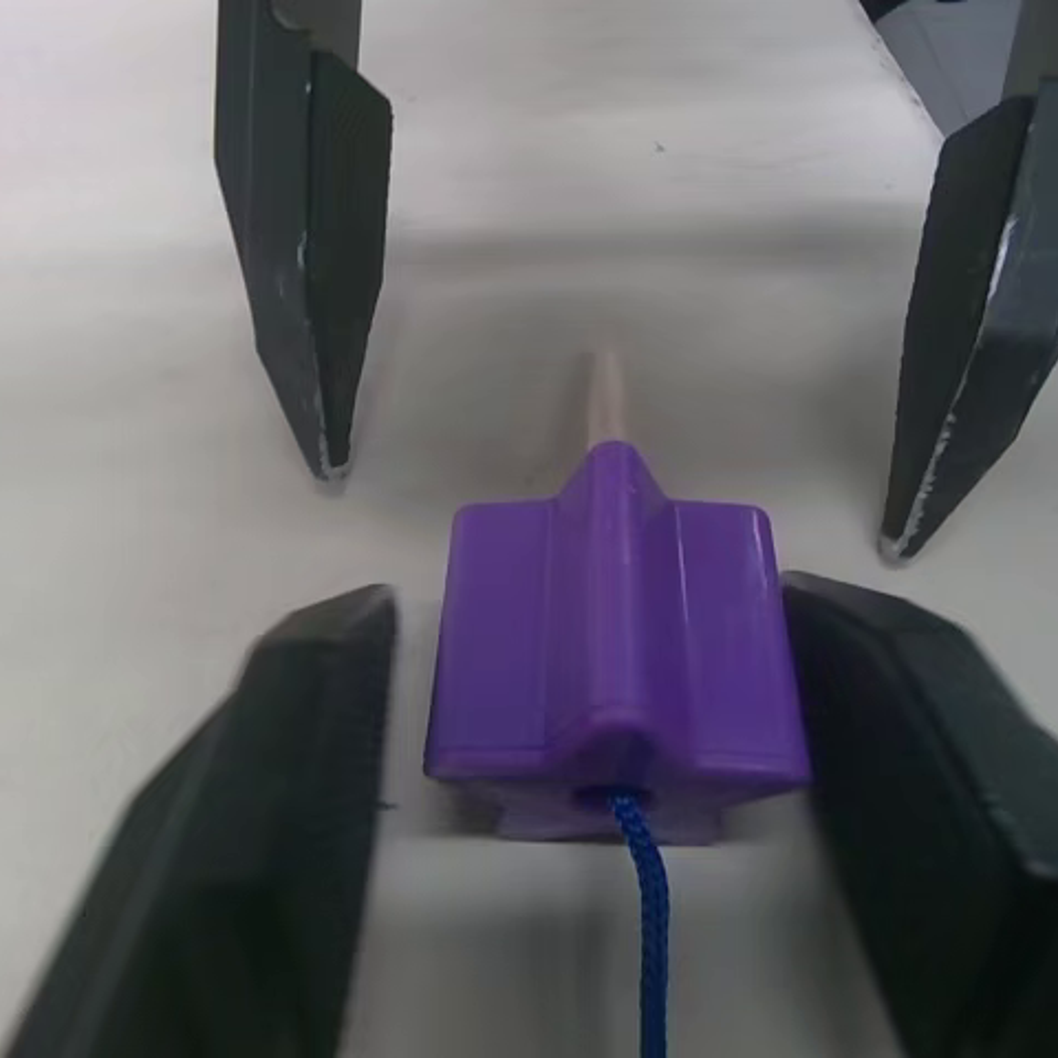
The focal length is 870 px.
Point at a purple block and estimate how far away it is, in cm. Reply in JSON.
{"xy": [613, 660], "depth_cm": 7.0}
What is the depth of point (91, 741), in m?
0.099
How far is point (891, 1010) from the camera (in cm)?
6.9
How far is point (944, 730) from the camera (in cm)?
6.3
